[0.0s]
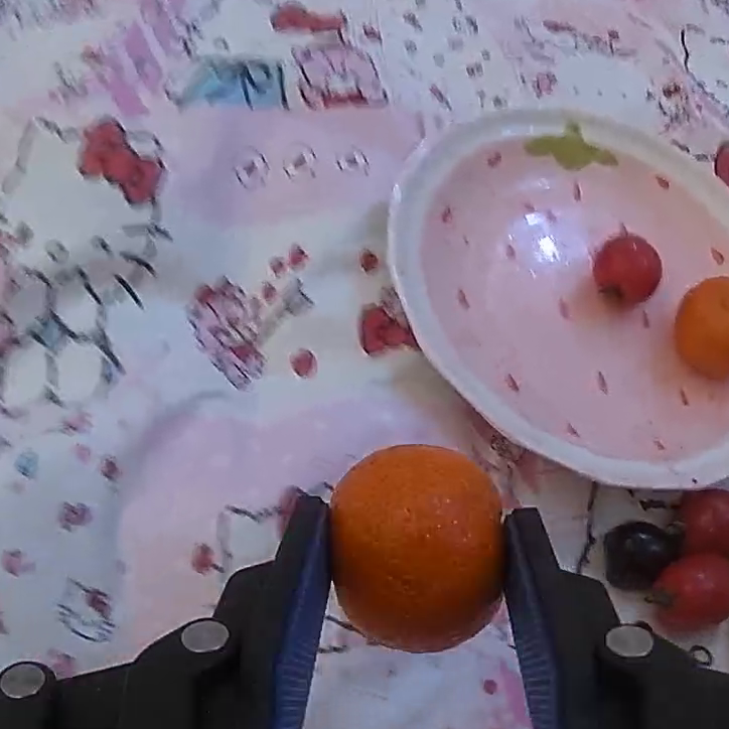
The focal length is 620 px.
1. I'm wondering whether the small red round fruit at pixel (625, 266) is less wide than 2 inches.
yes
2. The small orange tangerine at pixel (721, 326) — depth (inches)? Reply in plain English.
Close to 9.4 inches.
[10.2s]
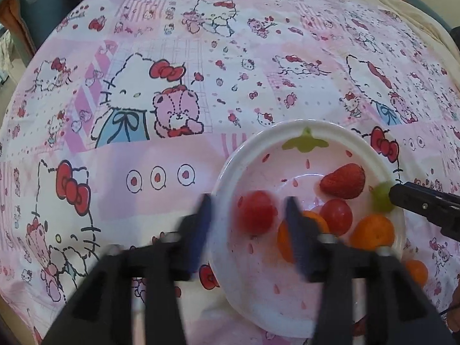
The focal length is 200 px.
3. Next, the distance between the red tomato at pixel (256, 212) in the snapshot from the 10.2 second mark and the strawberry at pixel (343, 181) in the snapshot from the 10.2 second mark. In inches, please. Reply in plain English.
Around 3.4 inches, point to point.
